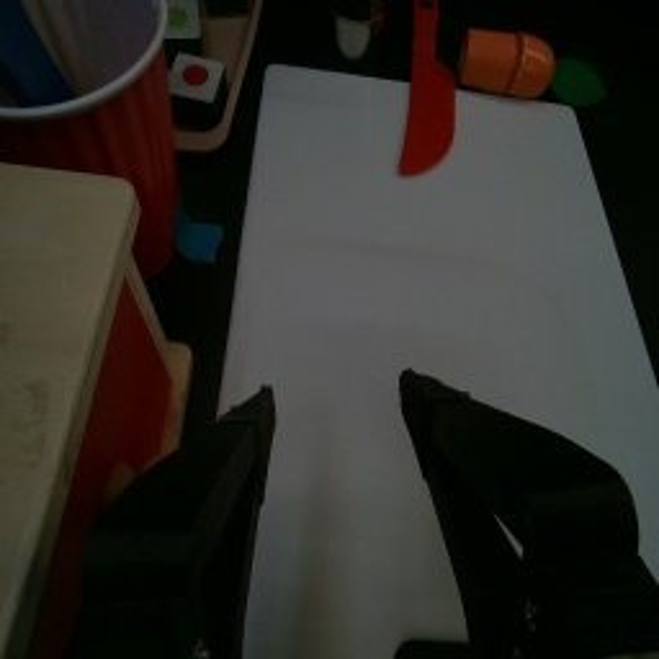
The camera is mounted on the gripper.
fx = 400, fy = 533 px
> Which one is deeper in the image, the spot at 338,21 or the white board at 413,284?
spot at 338,21
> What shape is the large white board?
It is a rectangle with rounded corners.
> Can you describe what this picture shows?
A dimly lit view from above shows two black gripper fingers over a white board, with a red knife and an orange object at its far end, and a red container and a wooden-topped object to the left.
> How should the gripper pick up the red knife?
It should close its fingers gently on the knife's handle, keeping the grip steady so the knife doesn't twist.
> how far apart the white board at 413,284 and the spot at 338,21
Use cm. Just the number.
18.6
